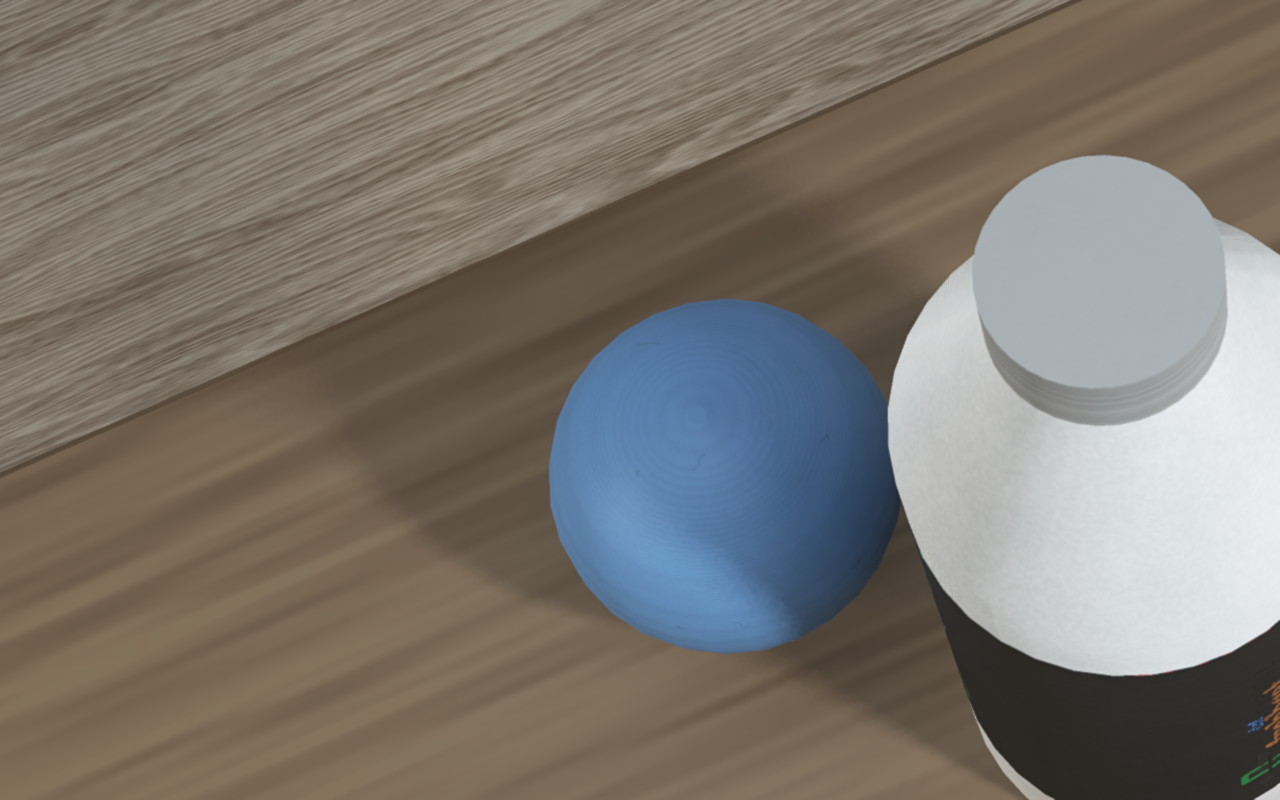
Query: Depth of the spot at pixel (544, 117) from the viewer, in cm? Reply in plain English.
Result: The z-distance from the camera to the spot at pixel (544, 117) is 165.6cm.
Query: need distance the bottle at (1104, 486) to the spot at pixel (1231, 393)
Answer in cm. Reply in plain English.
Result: In the real scene, the bottle at (1104, 486) and the spot at pixel (1231, 393) are separated by 1.9cm, point to point.
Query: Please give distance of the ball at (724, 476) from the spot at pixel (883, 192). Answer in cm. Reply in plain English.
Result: The distance of the ball at (724, 476) from the spot at pixel (883, 192) is about 9.1cm.
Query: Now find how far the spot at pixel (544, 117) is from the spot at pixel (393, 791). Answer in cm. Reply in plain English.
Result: The spot at pixel (544, 117) lies at a distance from the spot at pixel (393, 791) of about 108.5cm.
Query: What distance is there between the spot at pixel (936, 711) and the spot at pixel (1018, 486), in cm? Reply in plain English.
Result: The Euclidean distance from the spot at pixel (936, 711) to the spot at pixel (1018, 486) measures 13.8cm.
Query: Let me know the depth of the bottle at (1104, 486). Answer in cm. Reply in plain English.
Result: The distance between the camera and the bottle at (1104, 486) comes out to 43.9cm.
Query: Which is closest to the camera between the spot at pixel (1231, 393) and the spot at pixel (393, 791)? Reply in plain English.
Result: In the depth comparison of the spot at pixel (1231, 393) and the spot at pixel (393, 791), the closer one is the spot at pixel (1231, 393).
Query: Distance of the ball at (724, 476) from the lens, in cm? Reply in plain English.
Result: The distance from the camera to the ball at (724, 476) is 53.9cm.
